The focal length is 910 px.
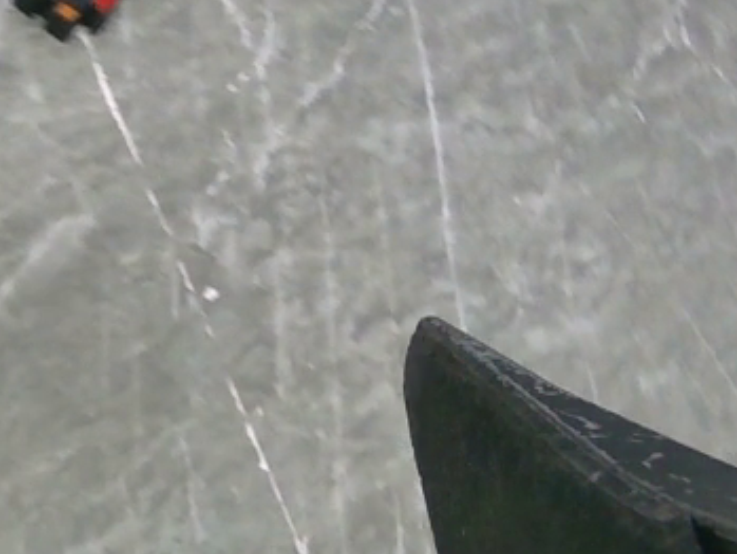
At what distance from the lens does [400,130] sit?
53.6 centimetres

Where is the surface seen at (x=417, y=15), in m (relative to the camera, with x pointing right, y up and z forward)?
(0.029, 0.162, 0.574)

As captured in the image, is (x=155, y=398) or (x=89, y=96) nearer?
(x=155, y=398)

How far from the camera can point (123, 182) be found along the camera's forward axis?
0.443 meters

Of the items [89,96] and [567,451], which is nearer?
[567,451]

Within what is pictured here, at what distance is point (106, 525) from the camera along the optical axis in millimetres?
384

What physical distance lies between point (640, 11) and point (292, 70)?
28.3cm

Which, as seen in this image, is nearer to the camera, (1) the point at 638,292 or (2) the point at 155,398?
(2) the point at 155,398

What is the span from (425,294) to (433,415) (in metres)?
0.366

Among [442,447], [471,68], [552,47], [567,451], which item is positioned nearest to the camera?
[567,451]

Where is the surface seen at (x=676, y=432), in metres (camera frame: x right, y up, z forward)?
(0.163, -0.083, 0.547)

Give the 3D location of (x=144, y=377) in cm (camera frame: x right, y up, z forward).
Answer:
(-10.3, -4.7, 41.5)

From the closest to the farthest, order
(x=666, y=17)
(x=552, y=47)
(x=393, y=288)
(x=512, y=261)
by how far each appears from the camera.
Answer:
(x=393, y=288)
(x=512, y=261)
(x=552, y=47)
(x=666, y=17)

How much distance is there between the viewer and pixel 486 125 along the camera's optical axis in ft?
1.859

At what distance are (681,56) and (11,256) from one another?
1.581 ft

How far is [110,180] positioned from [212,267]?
2.63 inches

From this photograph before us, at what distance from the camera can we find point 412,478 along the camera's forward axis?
46.1 centimetres

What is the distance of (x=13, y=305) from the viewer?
1.301 ft

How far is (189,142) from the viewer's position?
1.538 feet

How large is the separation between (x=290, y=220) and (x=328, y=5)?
0.490 ft

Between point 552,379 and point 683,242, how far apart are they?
0.145 meters

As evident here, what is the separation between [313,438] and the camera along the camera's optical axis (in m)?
0.444

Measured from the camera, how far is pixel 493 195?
0.549 m
